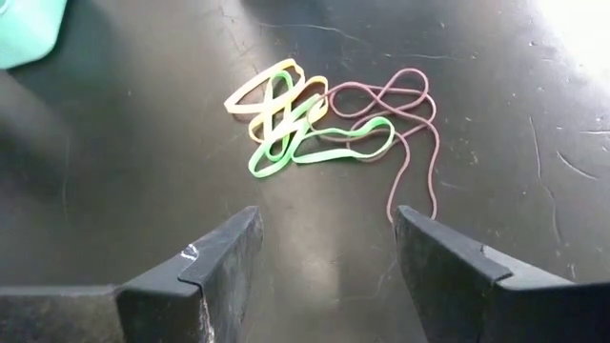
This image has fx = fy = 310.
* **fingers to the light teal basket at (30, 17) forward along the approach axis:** 0.274 m
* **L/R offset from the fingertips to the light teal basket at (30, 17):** 0.306 m to the left
